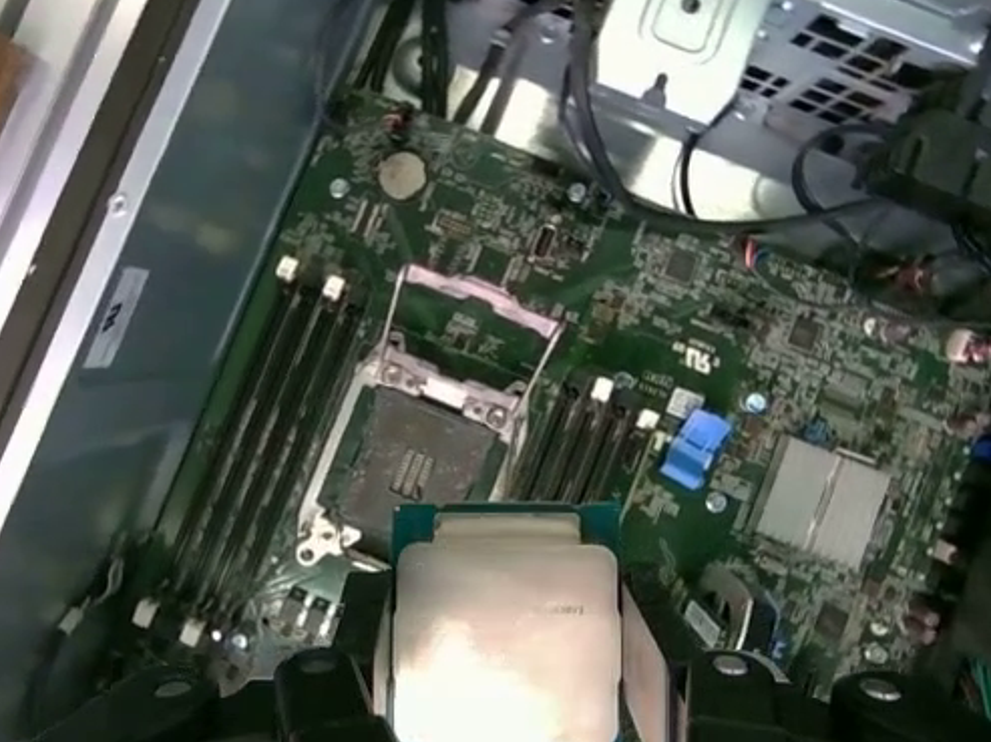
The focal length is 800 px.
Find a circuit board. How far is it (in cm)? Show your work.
Pixel: (680, 324)
Endpoints: (236, 336), (907, 602)
Apparent size = sqrt((907 - 236)^2 + (602 - 336)^2) = 722 px
True size: about 29.7 cm
Distance = focal length * true size / apparent size = 800 * 29.7 / 722 = 32.9 cm
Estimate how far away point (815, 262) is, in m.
0.34
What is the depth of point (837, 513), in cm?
31.8
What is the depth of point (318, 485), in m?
0.33
